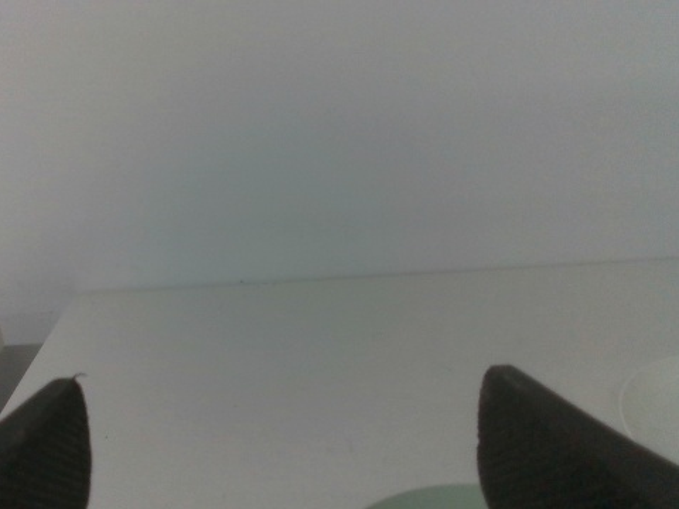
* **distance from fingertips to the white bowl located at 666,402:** 16.1 inches
